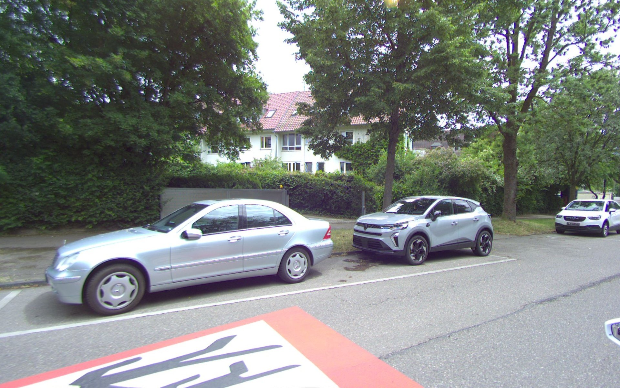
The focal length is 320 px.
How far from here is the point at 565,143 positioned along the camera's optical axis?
59.9 feet

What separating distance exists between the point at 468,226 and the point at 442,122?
4064 millimetres

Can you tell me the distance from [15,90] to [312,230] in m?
7.68

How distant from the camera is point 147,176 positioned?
401 inches

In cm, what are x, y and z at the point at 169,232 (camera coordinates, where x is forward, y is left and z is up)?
(442, 199, -49)

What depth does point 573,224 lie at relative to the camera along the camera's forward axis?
1405cm

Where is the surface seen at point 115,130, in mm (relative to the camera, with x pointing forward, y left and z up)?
(8800, 5440, 1756)

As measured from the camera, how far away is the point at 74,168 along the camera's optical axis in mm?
9006

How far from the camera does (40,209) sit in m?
8.94

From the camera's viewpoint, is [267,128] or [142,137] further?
[267,128]

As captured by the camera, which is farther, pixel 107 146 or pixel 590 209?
pixel 590 209

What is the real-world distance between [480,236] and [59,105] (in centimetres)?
1209

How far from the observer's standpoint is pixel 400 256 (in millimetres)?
7761

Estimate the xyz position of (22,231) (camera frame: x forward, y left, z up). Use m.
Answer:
(8.76, 7.99, -0.92)

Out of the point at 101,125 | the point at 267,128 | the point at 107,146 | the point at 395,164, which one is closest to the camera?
the point at 101,125

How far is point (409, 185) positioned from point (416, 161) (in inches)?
125

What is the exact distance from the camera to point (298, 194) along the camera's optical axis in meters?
16.8

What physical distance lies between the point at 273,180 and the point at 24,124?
10758mm

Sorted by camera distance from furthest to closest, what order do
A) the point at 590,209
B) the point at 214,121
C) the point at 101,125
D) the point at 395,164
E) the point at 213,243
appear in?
the point at 395,164 > the point at 590,209 > the point at 214,121 > the point at 101,125 > the point at 213,243

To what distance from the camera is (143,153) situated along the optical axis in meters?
10.1

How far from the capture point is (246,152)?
110ft

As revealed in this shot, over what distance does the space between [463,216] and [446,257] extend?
121cm

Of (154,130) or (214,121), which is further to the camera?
(214,121)
